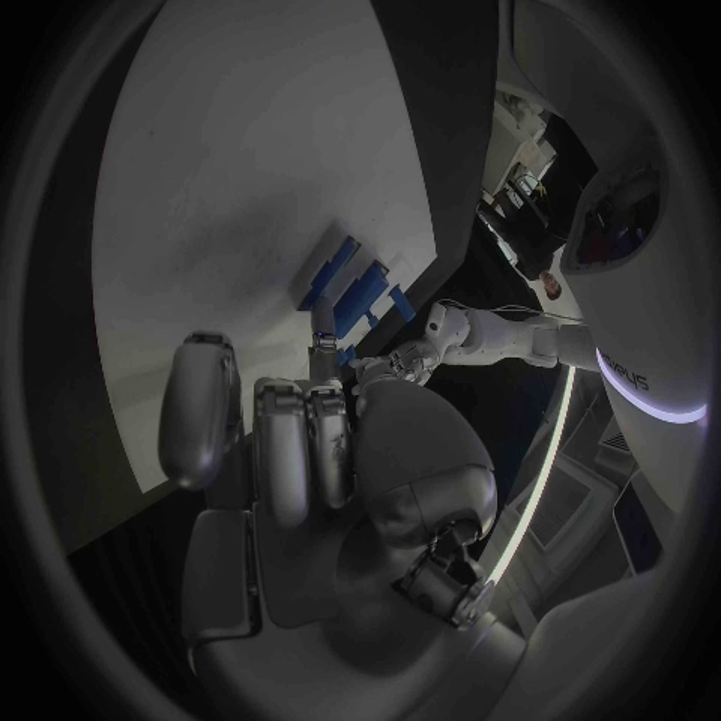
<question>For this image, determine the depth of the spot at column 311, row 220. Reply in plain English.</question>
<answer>The spot at column 311, row 220 appears at a camera distance of 11.0 cm.</answer>
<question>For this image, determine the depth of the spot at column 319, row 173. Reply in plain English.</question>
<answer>The spot at column 319, row 173 appears at a camera distance of 8.8 cm.</answer>
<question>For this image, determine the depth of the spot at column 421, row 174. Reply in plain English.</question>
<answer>The spot at column 421, row 174 appears at a camera distance of 14.0 cm.</answer>
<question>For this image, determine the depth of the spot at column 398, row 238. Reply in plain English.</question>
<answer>The spot at column 398, row 238 appears at a camera distance of 20.1 cm.</answer>
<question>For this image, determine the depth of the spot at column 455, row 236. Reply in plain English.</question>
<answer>The spot at column 455, row 236 appears at a camera distance of 34.1 cm.</answer>
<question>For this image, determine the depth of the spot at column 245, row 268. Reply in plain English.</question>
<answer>The spot at column 245, row 268 appears at a camera distance of 10.0 cm.</answer>
